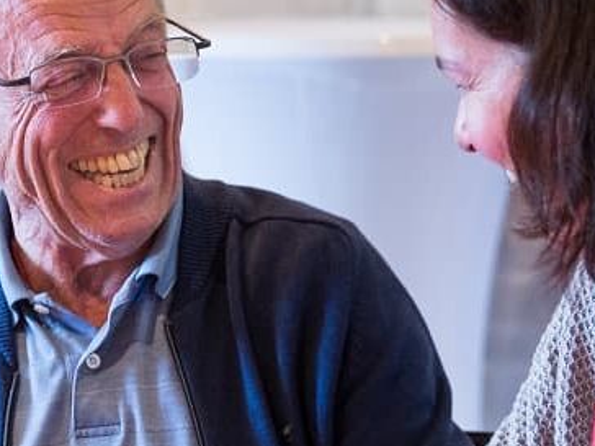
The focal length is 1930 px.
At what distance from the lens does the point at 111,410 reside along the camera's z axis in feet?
5.77

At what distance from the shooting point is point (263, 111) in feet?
10.1

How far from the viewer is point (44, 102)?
179cm

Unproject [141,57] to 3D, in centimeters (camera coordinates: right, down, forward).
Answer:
(-15, -15, 181)

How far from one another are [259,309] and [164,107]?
21 centimetres

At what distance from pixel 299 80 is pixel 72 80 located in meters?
1.27

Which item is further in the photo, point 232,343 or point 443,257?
point 443,257

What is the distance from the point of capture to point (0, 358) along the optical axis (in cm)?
177

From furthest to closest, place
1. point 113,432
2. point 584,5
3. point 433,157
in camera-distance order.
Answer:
point 433,157 > point 113,432 > point 584,5

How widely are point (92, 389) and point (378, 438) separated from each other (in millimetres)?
267

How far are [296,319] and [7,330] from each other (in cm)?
27

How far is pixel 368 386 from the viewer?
1769mm

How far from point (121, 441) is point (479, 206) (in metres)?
1.46

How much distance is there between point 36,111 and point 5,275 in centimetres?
16

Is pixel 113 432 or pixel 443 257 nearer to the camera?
pixel 113 432

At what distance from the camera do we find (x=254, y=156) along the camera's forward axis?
10.2 ft

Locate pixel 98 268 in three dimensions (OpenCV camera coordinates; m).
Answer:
(-0.19, 0.04, 1.83)

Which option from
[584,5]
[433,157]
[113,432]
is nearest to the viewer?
[584,5]

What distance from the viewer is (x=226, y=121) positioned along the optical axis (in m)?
3.12

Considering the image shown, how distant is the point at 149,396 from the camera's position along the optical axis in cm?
176

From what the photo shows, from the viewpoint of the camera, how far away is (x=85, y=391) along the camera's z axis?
1.76m

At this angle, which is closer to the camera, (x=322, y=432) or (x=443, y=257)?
(x=322, y=432)

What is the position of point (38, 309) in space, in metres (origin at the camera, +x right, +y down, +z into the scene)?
(-0.24, 0.08, 1.78)
